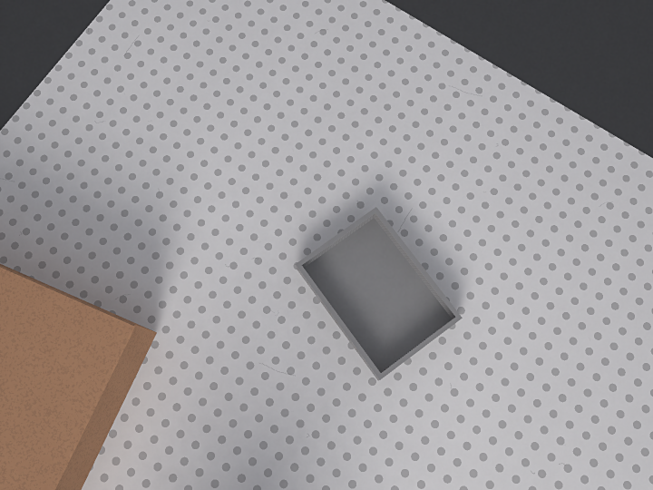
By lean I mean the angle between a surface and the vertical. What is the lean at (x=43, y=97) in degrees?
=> 90
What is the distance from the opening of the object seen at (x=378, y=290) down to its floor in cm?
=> 1
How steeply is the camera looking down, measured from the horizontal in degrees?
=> 77
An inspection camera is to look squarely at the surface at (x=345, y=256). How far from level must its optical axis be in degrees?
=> 90
